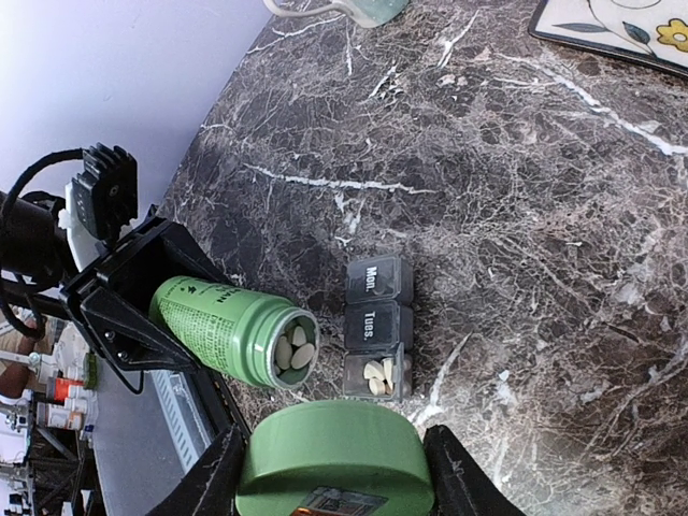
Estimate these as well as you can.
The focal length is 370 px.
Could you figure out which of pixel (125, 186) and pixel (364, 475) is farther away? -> pixel (125, 186)
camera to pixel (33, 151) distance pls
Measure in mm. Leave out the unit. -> 499
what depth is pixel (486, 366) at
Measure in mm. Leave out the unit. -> 179
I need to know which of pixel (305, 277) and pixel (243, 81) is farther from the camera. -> pixel (243, 81)
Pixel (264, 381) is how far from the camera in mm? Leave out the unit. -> 170
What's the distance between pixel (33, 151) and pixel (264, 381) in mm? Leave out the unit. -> 663
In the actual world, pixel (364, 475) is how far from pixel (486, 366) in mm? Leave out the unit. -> 135
